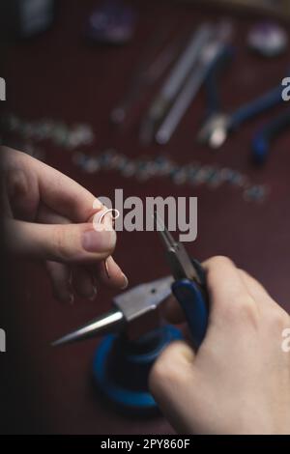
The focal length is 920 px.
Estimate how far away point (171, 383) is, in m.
0.503
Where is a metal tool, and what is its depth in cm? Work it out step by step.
Location: (187, 283)
Endpoints: (156, 212), (203, 338)
Size in the image = sqrt((203 - 156)^2 + (338 - 212)^2) = 134 px
Actual size: about 7.4 cm
Depth = focal length * actual size / size in the image = 920 * 7.4 / 134 = 50.8 cm
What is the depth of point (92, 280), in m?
0.544
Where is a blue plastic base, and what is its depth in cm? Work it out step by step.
Location: (130, 368)
Endpoints: (110, 400), (166, 325)
Size in the image = sqrt((166 - 110)^2 + (400 - 325)^2) = 94 px
Actual size: about 5.9 cm
Depth = focal length * actual size / size in the image = 920 * 5.9 / 94 = 57.7 cm
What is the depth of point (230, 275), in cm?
52.0
